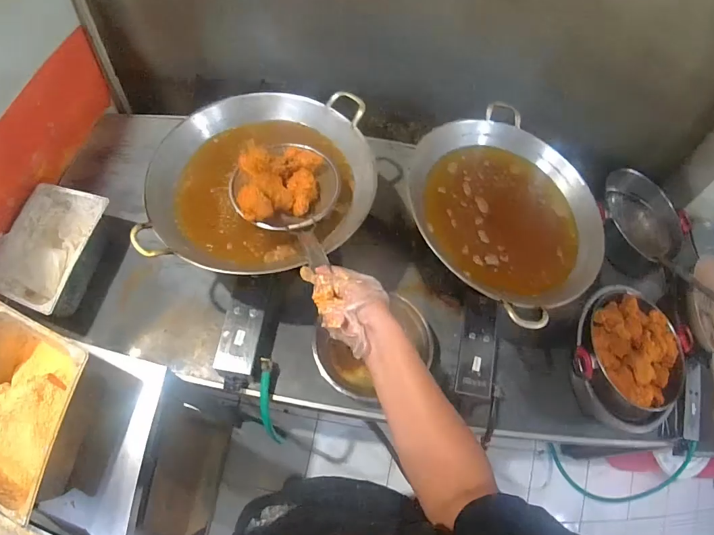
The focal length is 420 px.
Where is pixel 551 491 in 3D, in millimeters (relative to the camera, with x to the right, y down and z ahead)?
(872, 940, 1469)

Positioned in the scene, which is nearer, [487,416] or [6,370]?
[6,370]

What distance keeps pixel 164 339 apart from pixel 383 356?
0.642 m

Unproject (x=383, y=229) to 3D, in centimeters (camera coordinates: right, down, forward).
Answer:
(7.1, -10.0, 109.3)

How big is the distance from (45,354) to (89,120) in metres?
0.860

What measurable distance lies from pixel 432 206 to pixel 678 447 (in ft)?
3.527

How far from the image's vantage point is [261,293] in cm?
92.3

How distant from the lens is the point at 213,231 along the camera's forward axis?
78.9 centimetres

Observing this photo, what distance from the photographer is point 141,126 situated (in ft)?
3.679

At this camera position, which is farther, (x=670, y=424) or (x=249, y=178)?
(x=670, y=424)

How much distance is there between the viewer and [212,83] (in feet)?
4.156

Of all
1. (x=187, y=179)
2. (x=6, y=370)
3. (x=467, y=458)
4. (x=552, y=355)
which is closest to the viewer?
(x=467, y=458)

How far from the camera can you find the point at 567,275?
2.750 feet

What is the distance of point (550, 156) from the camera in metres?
0.914

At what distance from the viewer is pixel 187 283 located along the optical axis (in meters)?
0.959

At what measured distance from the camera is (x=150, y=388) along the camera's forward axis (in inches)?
25.79

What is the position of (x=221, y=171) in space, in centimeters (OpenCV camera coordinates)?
(-29.3, -21.5, 86.8)

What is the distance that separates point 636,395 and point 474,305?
46.7 centimetres

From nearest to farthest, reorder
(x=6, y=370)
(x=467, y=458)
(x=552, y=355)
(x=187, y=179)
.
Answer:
1. (x=467, y=458)
2. (x=6, y=370)
3. (x=187, y=179)
4. (x=552, y=355)

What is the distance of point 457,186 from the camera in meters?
0.898

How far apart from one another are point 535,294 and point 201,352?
74.6 cm

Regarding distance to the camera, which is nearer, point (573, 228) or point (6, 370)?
point (6, 370)

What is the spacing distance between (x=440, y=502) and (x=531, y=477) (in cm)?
135.9
